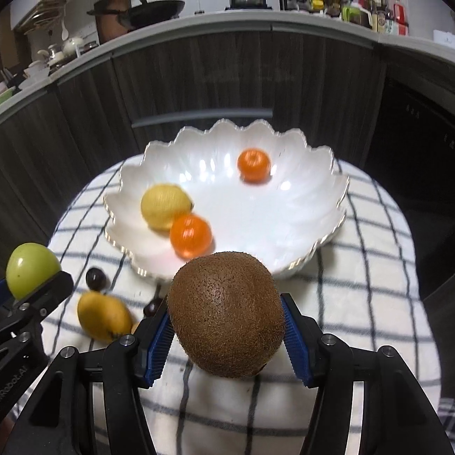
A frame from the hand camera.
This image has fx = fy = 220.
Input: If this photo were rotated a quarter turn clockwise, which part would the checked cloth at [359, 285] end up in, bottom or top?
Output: bottom
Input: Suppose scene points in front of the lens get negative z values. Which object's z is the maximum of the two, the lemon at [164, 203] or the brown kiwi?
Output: the brown kiwi
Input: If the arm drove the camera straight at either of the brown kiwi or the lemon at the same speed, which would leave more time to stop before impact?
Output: the lemon
